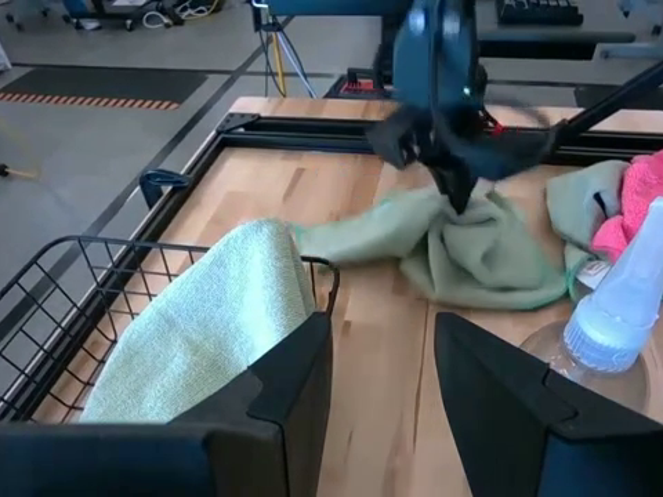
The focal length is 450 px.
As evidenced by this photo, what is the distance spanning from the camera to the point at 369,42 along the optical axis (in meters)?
3.13

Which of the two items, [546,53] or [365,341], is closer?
[365,341]

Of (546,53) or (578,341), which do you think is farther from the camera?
(546,53)

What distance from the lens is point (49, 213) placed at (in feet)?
6.88

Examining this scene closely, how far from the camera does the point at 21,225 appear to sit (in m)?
2.05

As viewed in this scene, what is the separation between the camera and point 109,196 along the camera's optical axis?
216.2 centimetres

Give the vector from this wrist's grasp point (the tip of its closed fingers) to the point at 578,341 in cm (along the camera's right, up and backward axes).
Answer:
(10.6, -2.5, -10.1)

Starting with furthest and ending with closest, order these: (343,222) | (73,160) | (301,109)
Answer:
(73,160), (301,109), (343,222)

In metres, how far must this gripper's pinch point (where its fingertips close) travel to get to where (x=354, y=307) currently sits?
0.39

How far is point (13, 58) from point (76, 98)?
3.795 feet

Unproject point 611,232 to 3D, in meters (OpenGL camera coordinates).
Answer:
(0.302, 0.017, -0.472)

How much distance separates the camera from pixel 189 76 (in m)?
3.12

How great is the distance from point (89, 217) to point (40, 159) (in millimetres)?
712

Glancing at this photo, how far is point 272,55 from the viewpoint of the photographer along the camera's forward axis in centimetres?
118.6

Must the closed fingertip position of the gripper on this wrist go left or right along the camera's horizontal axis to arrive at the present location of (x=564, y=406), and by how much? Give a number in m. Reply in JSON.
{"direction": "right", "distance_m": 0.019}

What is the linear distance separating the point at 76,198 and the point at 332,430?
2190 millimetres

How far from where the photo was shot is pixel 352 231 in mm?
548

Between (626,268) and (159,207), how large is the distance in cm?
59.0

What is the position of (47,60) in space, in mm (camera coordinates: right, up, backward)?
(-2204, 1465, -3516)

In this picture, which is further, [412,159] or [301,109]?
[301,109]

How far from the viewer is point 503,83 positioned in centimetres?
280.6

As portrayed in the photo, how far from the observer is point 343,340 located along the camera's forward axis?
0.47 metres

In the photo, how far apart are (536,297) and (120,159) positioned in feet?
7.88

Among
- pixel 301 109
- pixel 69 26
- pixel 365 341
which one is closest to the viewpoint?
pixel 365 341

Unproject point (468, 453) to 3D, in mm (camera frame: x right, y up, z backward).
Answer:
(26, -39, -83)

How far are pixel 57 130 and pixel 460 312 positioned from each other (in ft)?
9.60

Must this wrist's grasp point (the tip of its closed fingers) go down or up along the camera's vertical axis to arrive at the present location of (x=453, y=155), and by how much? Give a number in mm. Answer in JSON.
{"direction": "up", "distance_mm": 105}
